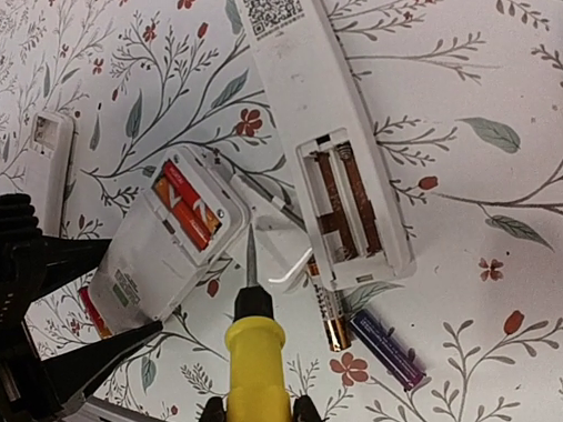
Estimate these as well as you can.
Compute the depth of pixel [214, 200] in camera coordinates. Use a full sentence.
From the viewpoint of this photo, pixel [214, 200] is 0.171 meters away.
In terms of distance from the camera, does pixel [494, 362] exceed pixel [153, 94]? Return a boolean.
false
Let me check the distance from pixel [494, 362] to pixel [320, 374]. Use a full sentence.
Measured in 3D, the distance from pixel [494, 362] to pixel [320, 374] is 0.085 meters.
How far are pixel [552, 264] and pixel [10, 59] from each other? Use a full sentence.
Measured point to point, pixel [552, 264] and pixel [10, 59] are 0.501 meters apart.
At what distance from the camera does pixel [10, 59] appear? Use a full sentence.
Looking through the camera, pixel [10, 59] is about 0.329 meters away.
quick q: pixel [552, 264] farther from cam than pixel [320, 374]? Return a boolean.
false
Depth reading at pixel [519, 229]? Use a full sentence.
The estimated depth of pixel [519, 229] from the camera is 0.133 meters.
